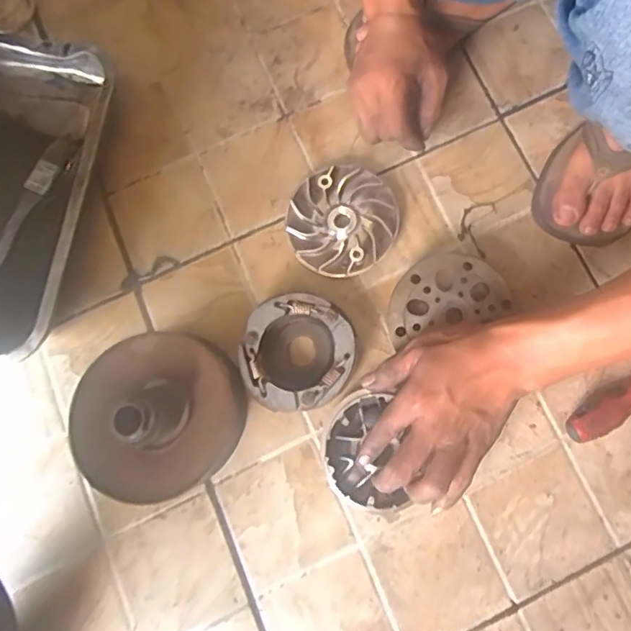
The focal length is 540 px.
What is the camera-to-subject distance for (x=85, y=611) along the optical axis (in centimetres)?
54.9

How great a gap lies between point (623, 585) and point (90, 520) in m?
0.472

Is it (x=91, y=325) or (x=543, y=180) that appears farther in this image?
(x=91, y=325)

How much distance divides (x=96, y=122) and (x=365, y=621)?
51.2 centimetres

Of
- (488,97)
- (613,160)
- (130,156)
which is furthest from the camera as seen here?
(130,156)

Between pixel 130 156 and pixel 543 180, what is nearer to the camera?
pixel 543 180

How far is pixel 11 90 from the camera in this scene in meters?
0.598

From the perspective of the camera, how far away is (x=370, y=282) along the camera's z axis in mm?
526

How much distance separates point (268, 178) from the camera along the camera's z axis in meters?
0.550

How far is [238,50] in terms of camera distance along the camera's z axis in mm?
570

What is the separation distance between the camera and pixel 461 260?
0.487 meters

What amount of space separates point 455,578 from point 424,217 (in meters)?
0.323

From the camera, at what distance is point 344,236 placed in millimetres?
525

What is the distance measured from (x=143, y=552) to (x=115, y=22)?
53.2 cm

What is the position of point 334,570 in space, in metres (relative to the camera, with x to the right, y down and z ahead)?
(0.022, 0.217, 0.514)

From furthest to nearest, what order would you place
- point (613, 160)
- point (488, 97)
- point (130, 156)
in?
point (130, 156)
point (488, 97)
point (613, 160)

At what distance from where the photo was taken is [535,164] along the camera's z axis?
20.11 inches

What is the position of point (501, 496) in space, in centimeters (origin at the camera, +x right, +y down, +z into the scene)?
(16.8, 15.7, 49.2)

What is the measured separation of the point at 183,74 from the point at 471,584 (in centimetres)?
56.8

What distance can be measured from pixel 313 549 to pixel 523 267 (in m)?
0.318

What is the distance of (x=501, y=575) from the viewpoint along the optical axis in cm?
48.9

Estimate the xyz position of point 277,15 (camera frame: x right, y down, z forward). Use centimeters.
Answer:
(-4.2, -33.0, 56.6)

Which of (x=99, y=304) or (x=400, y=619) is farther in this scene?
(x=99, y=304)
